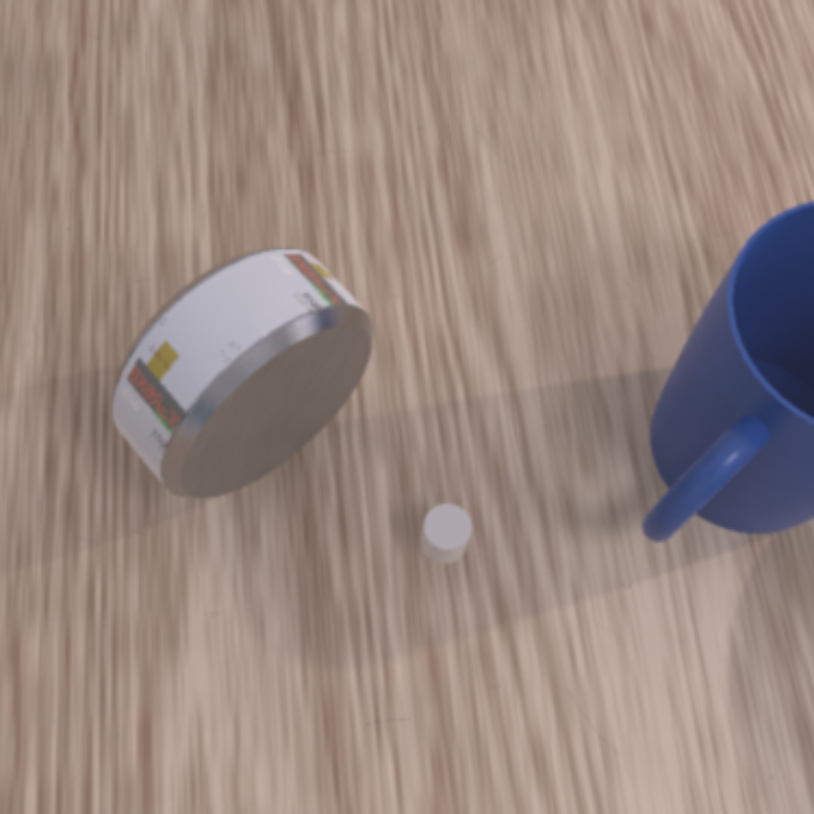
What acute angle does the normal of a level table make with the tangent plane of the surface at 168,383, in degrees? ~53 deg
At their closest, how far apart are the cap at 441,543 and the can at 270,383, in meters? ~0.050 m
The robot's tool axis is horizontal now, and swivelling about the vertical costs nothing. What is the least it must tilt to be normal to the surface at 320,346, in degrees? ~0 deg
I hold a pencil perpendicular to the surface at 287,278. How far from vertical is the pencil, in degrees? ~31 deg
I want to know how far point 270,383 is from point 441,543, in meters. ~0.081 m
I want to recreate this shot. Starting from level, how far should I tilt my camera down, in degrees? ~66 deg
